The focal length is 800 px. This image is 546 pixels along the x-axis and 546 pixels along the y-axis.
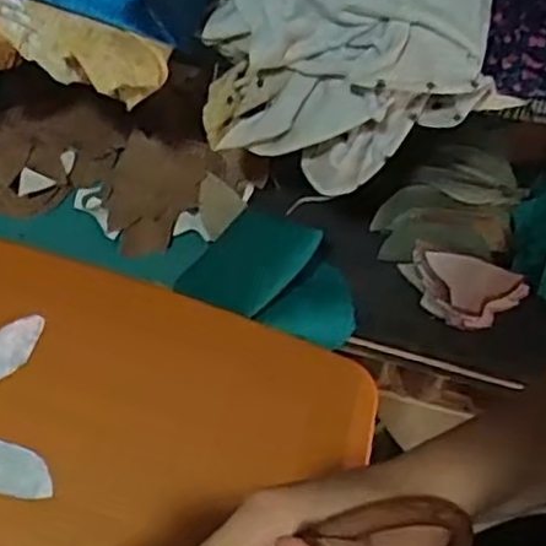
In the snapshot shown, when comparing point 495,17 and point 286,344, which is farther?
point 286,344

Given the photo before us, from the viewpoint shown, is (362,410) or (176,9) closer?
(176,9)

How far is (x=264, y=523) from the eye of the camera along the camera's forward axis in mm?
295

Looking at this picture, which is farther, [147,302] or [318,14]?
[147,302]

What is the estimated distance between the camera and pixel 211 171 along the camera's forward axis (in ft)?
2.546

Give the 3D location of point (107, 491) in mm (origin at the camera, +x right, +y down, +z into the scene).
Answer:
(-114, 150, 549)

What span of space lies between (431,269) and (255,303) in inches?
6.56

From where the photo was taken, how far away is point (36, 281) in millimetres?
619

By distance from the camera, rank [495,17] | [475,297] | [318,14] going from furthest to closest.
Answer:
1. [475,297]
2. [495,17]
3. [318,14]

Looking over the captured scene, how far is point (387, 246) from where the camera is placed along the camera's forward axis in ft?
2.566

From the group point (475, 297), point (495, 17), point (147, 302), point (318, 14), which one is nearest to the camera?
point (318, 14)

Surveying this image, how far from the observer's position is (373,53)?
0.497 meters

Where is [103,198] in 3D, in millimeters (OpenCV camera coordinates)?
(-170, -75, 788)

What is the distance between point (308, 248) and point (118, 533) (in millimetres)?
276

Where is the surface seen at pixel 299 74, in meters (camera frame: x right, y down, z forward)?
(0.018, -0.135, 0.536)

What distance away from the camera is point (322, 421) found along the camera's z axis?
23.28 inches

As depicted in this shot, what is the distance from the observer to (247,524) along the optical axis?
0.295 metres

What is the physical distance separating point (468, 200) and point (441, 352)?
0.145m

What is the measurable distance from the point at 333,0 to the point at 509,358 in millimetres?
390

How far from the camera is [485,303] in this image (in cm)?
73.5

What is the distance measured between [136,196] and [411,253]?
0.275 m

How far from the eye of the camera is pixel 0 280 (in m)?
0.615

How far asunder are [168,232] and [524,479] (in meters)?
0.487
